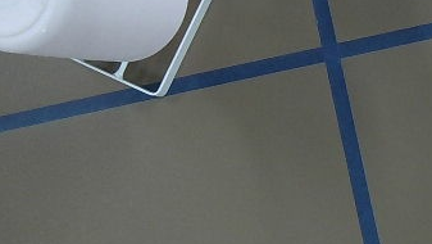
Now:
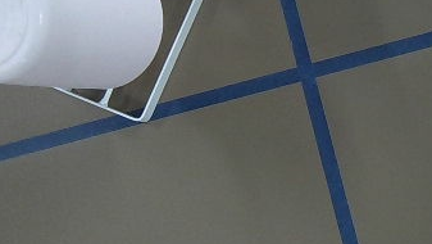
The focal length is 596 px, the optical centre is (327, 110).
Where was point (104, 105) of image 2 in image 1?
[119, 78]
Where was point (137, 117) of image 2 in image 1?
[153, 91]
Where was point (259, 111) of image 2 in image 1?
[280, 91]
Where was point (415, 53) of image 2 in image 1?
out of view
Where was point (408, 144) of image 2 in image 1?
out of view
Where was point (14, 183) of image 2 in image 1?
[22, 154]
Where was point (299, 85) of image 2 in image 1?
[323, 66]
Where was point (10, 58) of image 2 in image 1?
[30, 27]
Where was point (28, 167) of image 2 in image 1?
[37, 138]
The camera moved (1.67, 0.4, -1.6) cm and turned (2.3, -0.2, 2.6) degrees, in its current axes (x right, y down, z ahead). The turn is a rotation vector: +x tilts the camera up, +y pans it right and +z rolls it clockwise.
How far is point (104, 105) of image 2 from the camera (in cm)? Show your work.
Match in image 1: (119, 78)
Lens distortion: small
Corrected for the turn = (119, 78) rotated by (-2.3, 0.2, -2.6) degrees = (121, 111)
Parallax in x = 121 − 104 = 17 px
Pixels from centre = 121 − 327 = -206 px
Depth = (focal length × move right − pixels from centre × move ahead) / parallax = (596 × 1.67 − (-206) × (-1.6)) / 17 = (995.32 − 329.6) / 17 = 665.72 / 17 = 39.2 cm
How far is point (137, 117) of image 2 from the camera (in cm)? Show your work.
Match in image 1: (153, 91)
Lens distortion: small
Corrected for the turn = (153, 91) rotated by (-2.3, 0.2, -2.6) degrees = (155, 123)
Parallax in x = 155 − 137 = 18 px
Pixels from centre = 155 − 327 = -172 px
Depth = (focal length × move right − pixels from centre × move ahead) / parallax = (596 × 1.67 − (-172) × (-1.6)) / 18 = (995.32 − 275.2) / 18 = 720.12 / 18 = 40.0 cm
